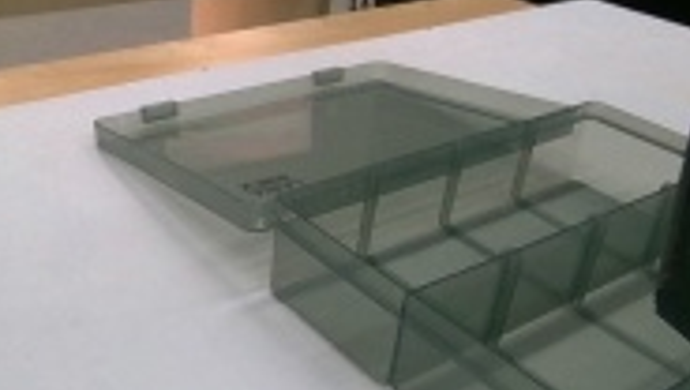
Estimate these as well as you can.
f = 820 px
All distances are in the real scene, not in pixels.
The vector from point [294, 301] to point [523, 181] has a length of 0.146 meters.
Measured point to point, point [639, 73] and point [384, 28] are 0.182 meters apart.
Seen from the camera, of point [639, 73] and point [526, 376] the further one is point [639, 73].
Point [519, 328] is at a depth of 0.320 meters.
